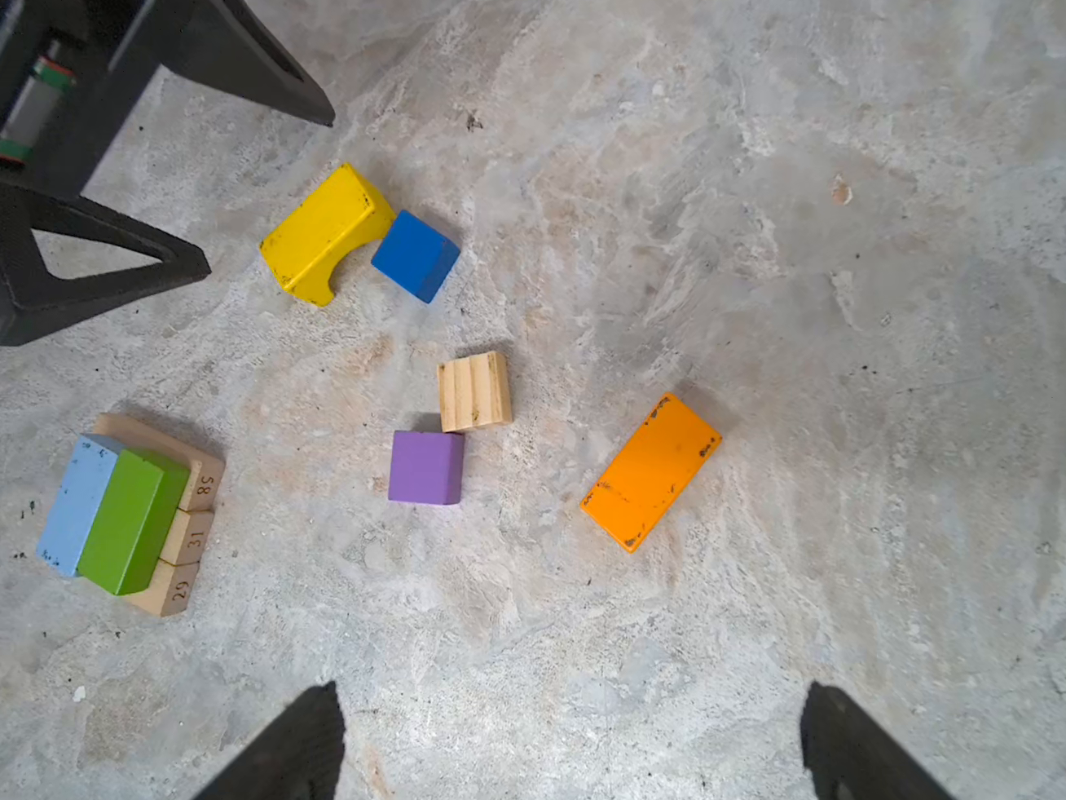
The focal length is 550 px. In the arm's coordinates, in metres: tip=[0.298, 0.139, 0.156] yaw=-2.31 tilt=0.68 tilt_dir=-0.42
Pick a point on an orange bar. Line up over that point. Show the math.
Orange bar: at (651, 472)
Where the gripper would land: (647, 593)
Offset right in the image ≈ 0.005 m
Offset up in the image ≈ 0.046 m
Image right, in the arm's axes = (cos(yaw), sin(yaw)) = (cos(-2.31), sin(-2.31)) = (-0.674, -0.739)
Image up, in the arm's axes = (-sin(yaw), cos(yaw)) = (0.739, -0.674)
Move = offset right × image right + offset up × image up = 0.005 × (-0.674, -0.739) + 0.046 × (0.739, -0.674) = (0.031, -0.035) m
Goal = tip + move = (0.298, 0.139) + (0.031, -0.035) = (0.329, 0.104) m
Length of the move = √(0.031² + (-0.035)²) = 0.047 m
Already lined up (within 0.02 m)? 0.047 ≥ 0.02, so no
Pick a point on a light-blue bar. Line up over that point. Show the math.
Light-blue bar: at (79, 503)
Where the gripper would land: (647, 593)
Offset right in the image ≈ -0.274 m
Offset up in the image ≈ 0.038 m
Image right, in the arm's axes = (cos(yaw), sin(yaw)) = (cos(-2.31), sin(-2.31)) = (-0.674, -0.739)
Image up, in the arm's axes = (-sin(yaw), cos(yaw)) = (0.739, -0.674)
Move = offset right × image right + offset up × image up = -0.274 × (-0.674, -0.739) + 0.038 × (0.739, -0.674) = (0.213, 0.177) m
Goal = tip + move = (0.298, 0.139) + (0.213, 0.177) = (0.511, 0.316) m
Length of the move = √(0.213² + 0.177²) = 0.277 m
Already lined up (within 0.02 m)? 0.277 ≥ 0.02, so no
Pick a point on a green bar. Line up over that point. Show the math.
Green bar: at (130, 517)
Where the gripper would land: (647, 593)
Offset right in the image ≈ -0.241 m
Offset up in the image ≈ 0.032 m
Image right, in the arm's axes = (cos(yaw), sin(yaw)) = (cos(-2.31), sin(-2.31)) = (-0.674, -0.739)
Image up, in the arm's axes = (-sin(yaw), cos(yaw)) = (0.739, -0.674)
Move = offset right × image right + offset up × image up = -0.241 × (-0.674, -0.739) + 0.032 × (0.739, -0.674) = (0.186, 0.157) m
Goal = tip + move = (0.298, 0.139) + (0.186, 0.157) = (0.484, 0.296) m
Length of the move = √(0.186² + 0.157²) = 0.243 m
Already lined up (within 0.02 m)? 0.243 ≥ 0.02, so no
